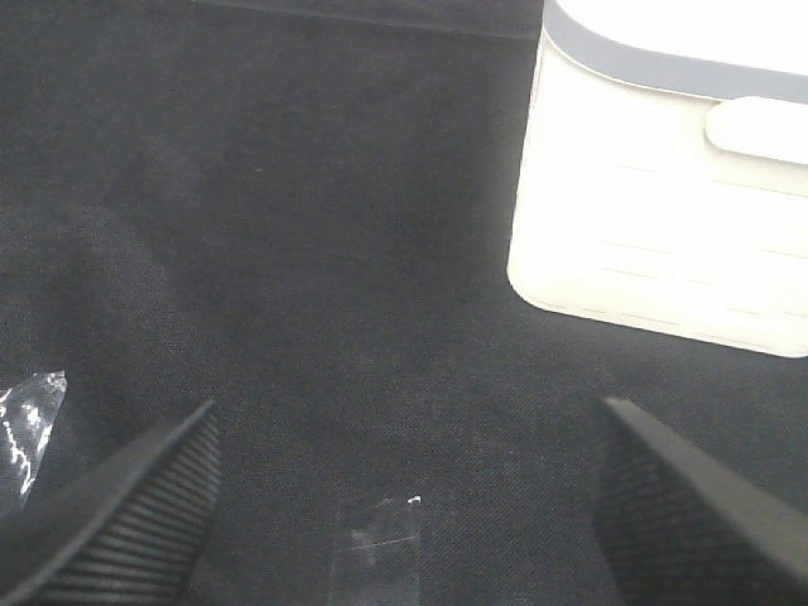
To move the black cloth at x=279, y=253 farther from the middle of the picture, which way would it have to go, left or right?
Left.
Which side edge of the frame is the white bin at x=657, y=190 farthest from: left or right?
Left.
